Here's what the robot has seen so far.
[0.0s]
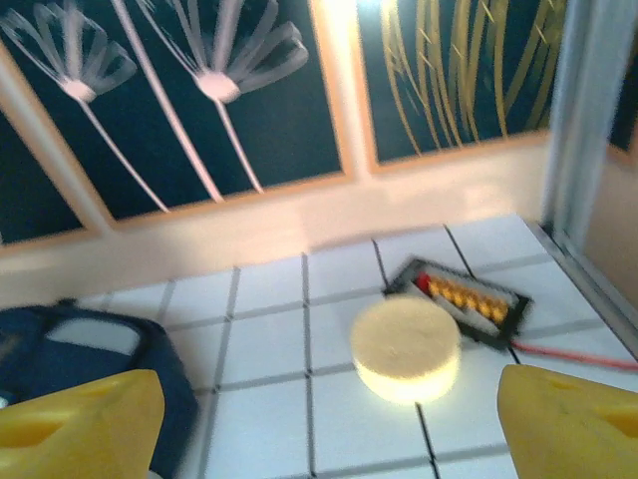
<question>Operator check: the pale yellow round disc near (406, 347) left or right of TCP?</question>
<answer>right</answer>
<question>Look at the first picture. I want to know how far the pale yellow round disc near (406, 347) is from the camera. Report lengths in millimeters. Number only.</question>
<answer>363</answer>
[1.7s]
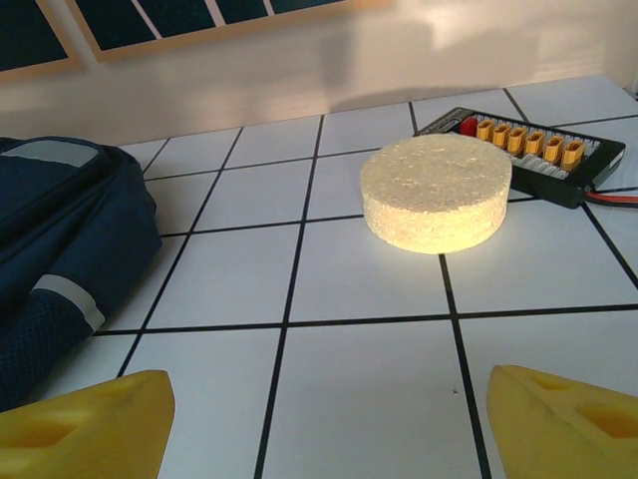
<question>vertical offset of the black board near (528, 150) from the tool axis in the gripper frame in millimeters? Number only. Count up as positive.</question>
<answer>+4</answer>
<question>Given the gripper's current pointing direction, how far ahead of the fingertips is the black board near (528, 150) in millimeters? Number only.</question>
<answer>228</answer>
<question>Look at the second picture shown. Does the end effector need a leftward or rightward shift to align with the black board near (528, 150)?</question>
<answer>right</answer>
